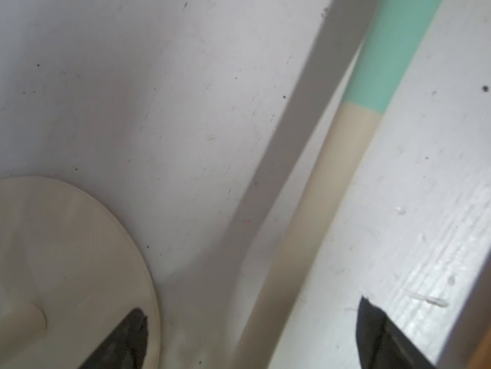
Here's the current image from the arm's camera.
In the gripper's camera frame, the direction toward the mint-handled skimmer at pixel (x=385, y=47) is up.
The horizontal offset in the image from the tool tip to the mint-handled skimmer at pixel (x=385, y=47) is 0.042 m to the right.
The axial distance from the jaws to the mint-handled skimmer at pixel (x=385, y=47) is 0.034 m.
